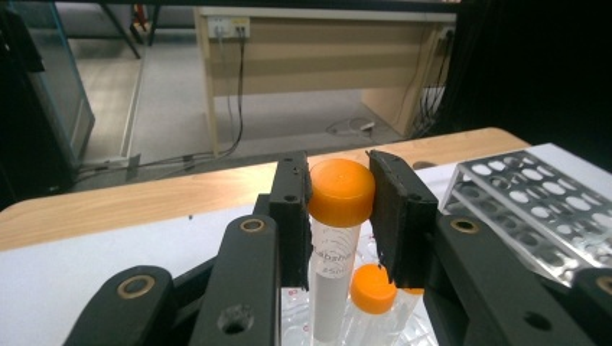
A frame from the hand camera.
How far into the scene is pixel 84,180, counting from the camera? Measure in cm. 137.8
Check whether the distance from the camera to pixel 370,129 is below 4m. Yes
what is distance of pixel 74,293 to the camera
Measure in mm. 254
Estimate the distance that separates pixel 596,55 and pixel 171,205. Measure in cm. 122.9
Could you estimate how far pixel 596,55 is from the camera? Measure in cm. 92.7
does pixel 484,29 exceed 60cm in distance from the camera Yes
